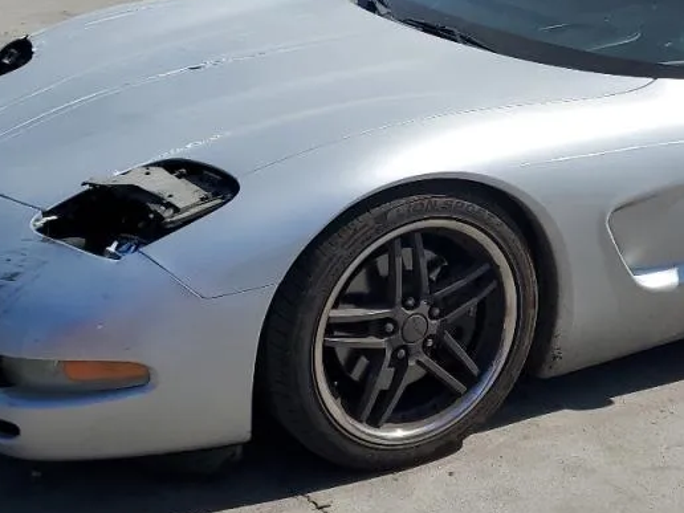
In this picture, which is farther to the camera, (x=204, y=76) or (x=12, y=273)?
(x=204, y=76)

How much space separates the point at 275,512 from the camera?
338 centimetres

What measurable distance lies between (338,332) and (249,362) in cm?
24

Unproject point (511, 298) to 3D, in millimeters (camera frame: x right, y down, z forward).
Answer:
(406, 102, 3570)

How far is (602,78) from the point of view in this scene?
12.6 feet

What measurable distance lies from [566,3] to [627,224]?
89 centimetres

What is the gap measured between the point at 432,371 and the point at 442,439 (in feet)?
0.57

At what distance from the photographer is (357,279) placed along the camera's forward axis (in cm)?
340

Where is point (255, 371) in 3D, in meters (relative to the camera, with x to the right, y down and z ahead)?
(-0.19, 0.25, 3.31)

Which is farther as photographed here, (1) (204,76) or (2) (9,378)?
(1) (204,76)

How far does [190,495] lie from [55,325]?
0.56 m

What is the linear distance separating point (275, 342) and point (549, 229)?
74 centimetres

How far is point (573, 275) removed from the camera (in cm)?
364

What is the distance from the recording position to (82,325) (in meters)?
3.13

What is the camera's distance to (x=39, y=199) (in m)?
3.42

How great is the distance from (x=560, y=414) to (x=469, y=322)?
1.57 feet

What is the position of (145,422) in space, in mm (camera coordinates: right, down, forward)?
(-411, 350, 3242)

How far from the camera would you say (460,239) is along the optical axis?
11.4 ft

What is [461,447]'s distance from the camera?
3708 millimetres

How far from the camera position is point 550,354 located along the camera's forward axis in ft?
12.3
